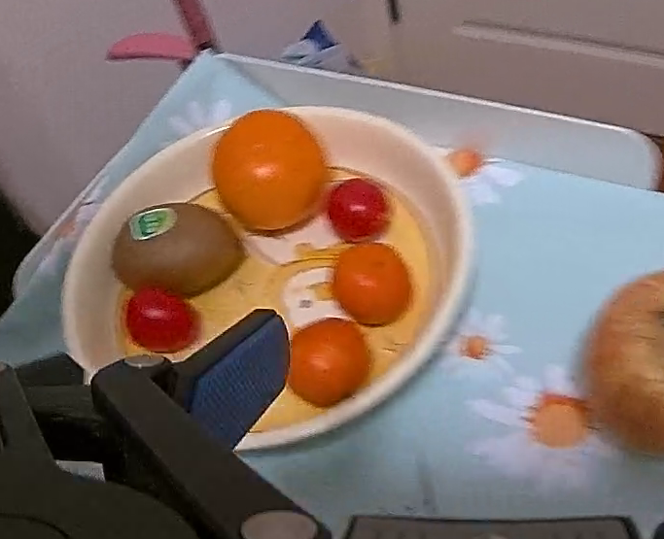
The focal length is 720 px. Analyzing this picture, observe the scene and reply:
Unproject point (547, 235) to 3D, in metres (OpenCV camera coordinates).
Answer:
(0.105, -0.016, 0.344)

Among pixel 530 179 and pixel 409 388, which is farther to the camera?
pixel 530 179

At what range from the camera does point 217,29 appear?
1113mm

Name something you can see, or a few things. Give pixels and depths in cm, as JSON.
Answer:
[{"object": "cream plate", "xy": [450, 220], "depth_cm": 32.8}, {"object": "tan apple", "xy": [660, 378], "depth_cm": 22.5}, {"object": "light blue daisy cloth", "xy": [529, 252], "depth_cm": 34.2}, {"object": "kiwi", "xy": [179, 250], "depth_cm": 34.2}]

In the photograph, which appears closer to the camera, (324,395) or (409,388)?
(324,395)

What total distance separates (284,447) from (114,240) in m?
0.13

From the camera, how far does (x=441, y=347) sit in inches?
12.68

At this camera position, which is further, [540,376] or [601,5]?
[601,5]

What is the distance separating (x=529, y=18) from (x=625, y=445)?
47.75 inches

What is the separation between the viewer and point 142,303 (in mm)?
330

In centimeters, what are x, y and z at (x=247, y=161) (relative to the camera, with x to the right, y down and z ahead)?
(-4.2, -5.2, 35.2)

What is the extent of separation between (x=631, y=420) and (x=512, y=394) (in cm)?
7.0

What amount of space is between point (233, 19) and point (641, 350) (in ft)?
3.42

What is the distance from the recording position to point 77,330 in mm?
330

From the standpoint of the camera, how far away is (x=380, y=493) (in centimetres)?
28.5

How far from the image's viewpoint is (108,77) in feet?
3.11

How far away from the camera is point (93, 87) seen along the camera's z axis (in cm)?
93.3

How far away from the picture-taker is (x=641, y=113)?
1333 mm
